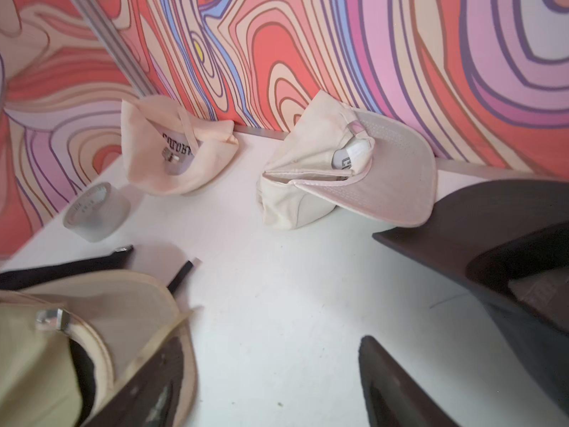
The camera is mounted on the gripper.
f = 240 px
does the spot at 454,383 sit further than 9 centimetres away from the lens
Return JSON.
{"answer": true}
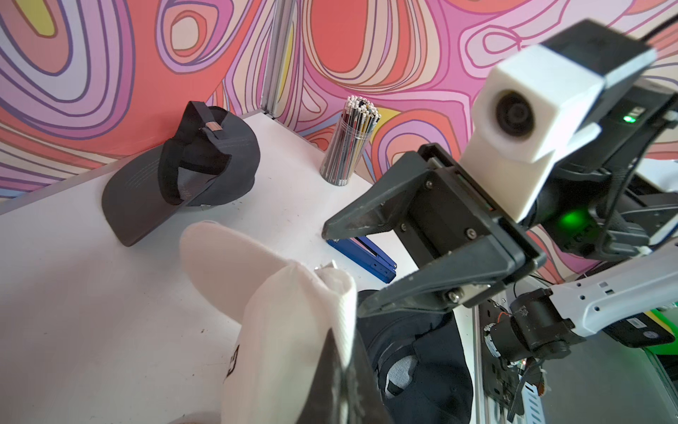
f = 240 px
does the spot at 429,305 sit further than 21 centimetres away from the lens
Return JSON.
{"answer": false}
